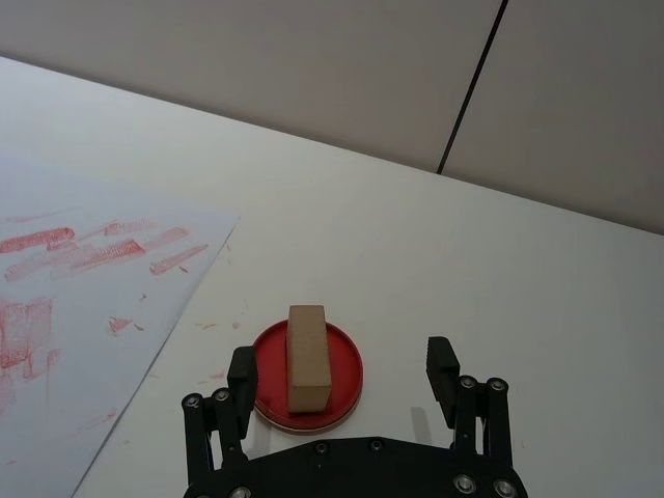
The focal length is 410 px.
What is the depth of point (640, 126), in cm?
32.1
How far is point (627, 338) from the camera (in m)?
0.293
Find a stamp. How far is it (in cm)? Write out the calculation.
Pixel: (308, 357)
Edges: (307, 305), (310, 411)
Size in pixels = √((310 - 307)² + (411 - 305)²) = 106 px
Real size ≈ 5.3 cm
Distance = focal length × real size / size in pixels = 410 × 5.3 / 106 = 20.5 cm
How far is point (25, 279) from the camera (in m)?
0.255
